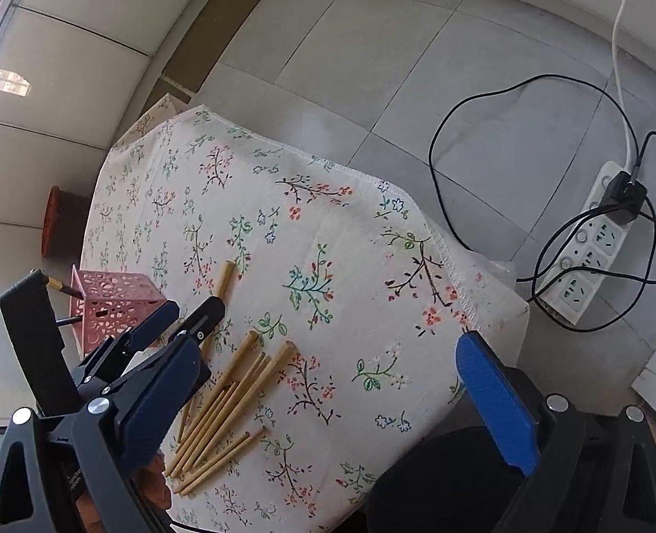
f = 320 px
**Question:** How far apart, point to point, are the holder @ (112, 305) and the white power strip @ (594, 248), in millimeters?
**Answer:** approximately 554 mm

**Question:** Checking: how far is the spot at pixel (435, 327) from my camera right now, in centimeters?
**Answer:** approximately 17.6 cm

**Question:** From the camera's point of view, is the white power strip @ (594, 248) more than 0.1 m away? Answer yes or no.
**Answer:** yes

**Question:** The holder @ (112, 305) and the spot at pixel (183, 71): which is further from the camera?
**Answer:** the spot at pixel (183, 71)

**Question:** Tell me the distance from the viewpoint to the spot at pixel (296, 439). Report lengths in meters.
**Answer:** approximately 0.227 m

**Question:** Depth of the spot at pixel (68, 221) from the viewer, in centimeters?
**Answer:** approximately 81.1 cm

